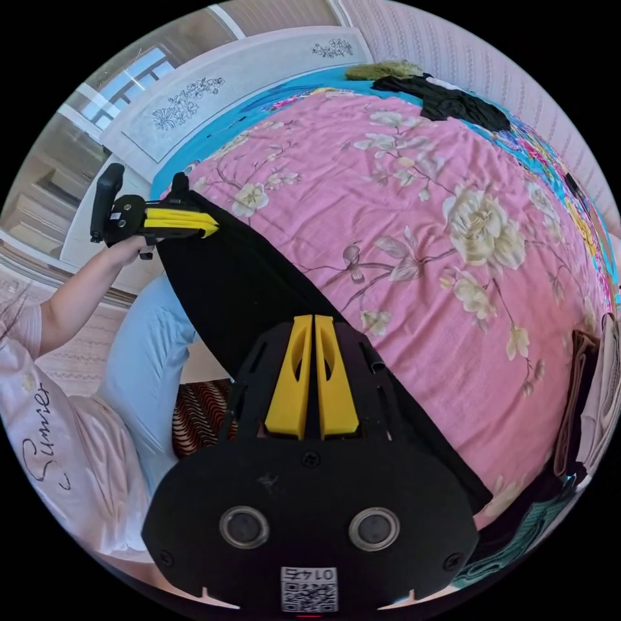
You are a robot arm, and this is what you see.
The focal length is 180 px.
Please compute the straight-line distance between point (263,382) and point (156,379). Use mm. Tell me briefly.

Straight-line distance, point (263,382) to point (156,379): 431 mm.

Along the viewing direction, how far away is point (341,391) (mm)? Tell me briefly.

The depth at point (341,391) is 71 mm.

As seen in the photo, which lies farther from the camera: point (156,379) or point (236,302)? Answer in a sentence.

Measured from the camera, the farther of point (156,379) and point (236,302) is point (156,379).

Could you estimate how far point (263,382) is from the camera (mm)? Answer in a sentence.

Seen from the camera, point (263,382) lies at a depth of 73 mm.

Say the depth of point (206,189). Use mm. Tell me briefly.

Point (206,189) is at a depth of 368 mm.

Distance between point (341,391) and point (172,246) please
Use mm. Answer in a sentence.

The real-world distance between point (341,391) and point (172,246) is approximately 470 mm.

